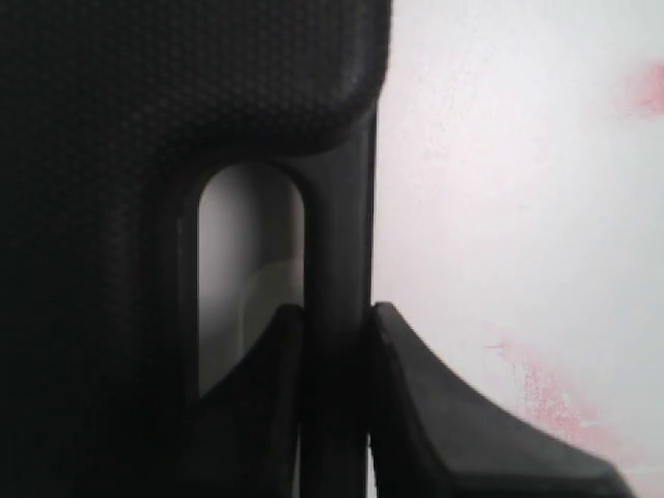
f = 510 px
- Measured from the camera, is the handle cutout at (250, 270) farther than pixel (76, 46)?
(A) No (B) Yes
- (B)
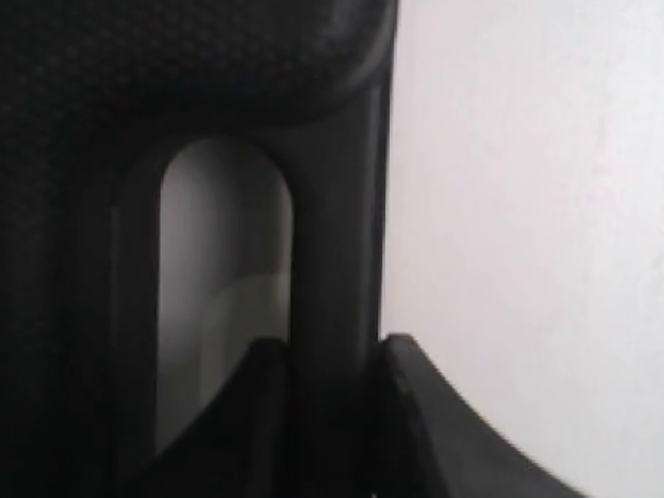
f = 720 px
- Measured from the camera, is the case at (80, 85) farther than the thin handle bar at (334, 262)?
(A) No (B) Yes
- (A)
